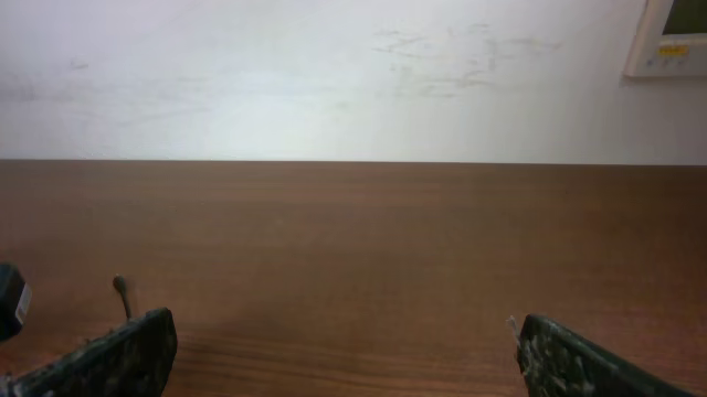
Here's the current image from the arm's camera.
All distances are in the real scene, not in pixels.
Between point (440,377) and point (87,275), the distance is 377 millimetres.
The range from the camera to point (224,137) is 641 millimetres.
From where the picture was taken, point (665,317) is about 307 millimetres away.
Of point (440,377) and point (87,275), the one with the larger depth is point (87,275).
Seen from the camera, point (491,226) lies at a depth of 440 millimetres.
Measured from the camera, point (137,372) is 78 millimetres away.
